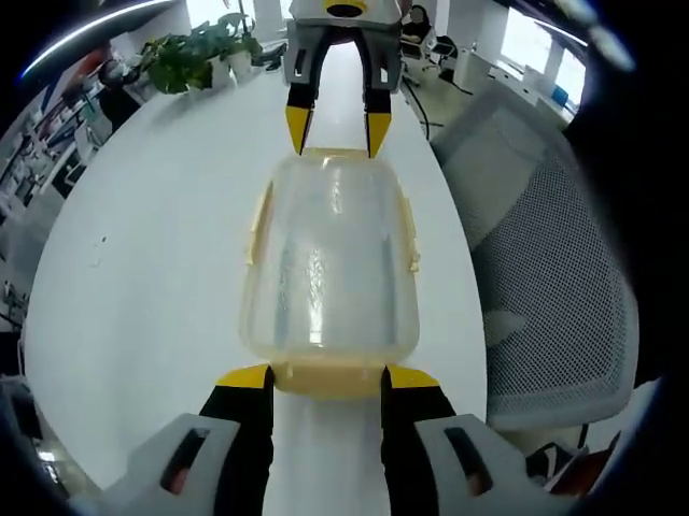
point (244,307) camera range (cm) = 20.1
spatial distance point (336,205) to point (187,112) (cm) = 61.5
distance point (465,370) to point (233,190) (cm) = 35.4
sensor-to-point (336,205) distance (cm) = 23.3
nearer item, point (163,256) vs point (187,112) = point (163,256)
